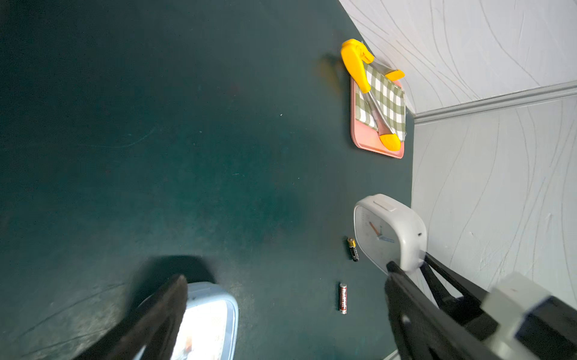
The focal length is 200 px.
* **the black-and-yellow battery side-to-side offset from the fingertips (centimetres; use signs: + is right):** 12.9
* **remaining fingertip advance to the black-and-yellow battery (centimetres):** 24.6
